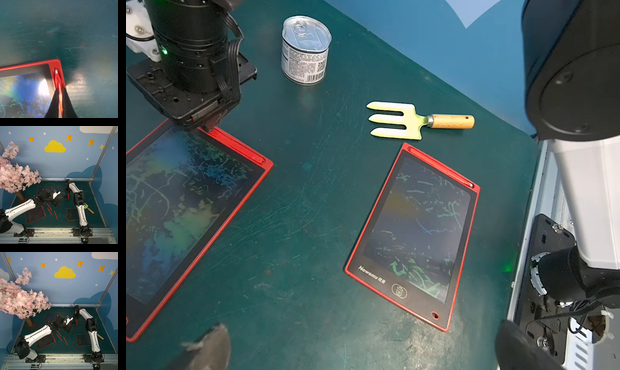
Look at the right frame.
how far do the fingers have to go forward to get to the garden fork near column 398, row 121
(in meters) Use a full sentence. For the fingertips to be even with the garden fork near column 398, row 121, the arm must advance 0.375 meters.
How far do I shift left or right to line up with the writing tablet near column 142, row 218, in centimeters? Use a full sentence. The left/right displacement of the writing tablet near column 142, row 218 relative to the tool tip is 23.5 centimeters left.
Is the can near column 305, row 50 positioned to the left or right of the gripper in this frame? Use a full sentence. With the gripper as reference, the can near column 305, row 50 sits to the left.
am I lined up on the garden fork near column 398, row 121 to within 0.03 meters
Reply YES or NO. NO
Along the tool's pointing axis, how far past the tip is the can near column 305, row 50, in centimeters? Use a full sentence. The forward offset of the can near column 305, row 50 from the gripper's fingertips along the approach axis is 35.8 centimeters.
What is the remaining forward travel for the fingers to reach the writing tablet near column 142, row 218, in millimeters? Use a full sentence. For the fingertips to be even with the writing tablet near column 142, row 218, the arm must advance 175 millimeters.
